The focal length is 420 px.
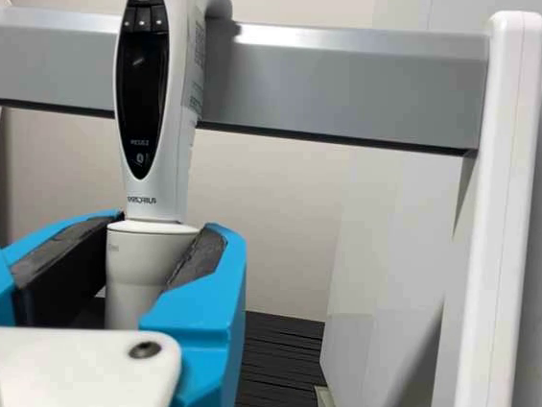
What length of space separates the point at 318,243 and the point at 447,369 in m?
0.634

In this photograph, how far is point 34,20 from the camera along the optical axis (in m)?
0.216

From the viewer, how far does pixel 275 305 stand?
2.758 feet

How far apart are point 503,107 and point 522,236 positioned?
0.051 metres

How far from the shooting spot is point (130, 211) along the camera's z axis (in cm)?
12.6

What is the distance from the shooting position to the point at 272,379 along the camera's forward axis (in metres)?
0.553

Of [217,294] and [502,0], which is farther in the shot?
[502,0]

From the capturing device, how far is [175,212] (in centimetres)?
12.8

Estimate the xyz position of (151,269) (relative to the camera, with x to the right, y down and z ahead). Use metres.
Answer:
(-0.034, 0.019, 0.120)

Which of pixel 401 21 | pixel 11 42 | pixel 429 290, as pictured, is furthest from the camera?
pixel 401 21

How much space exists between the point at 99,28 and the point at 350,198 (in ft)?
1.039

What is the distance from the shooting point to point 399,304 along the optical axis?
12.24 inches

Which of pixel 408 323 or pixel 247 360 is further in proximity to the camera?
pixel 247 360

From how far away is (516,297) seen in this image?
15.8cm

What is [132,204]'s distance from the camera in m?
0.126

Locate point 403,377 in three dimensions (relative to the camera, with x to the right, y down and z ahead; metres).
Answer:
(0.092, 0.122, 0.294)

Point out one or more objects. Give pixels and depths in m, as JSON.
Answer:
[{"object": "white electronic pipette", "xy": [156, 111], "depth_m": 0.124}, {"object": "white stand", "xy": [357, 86], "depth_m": 0.183}]

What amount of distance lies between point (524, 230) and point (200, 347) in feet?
0.462
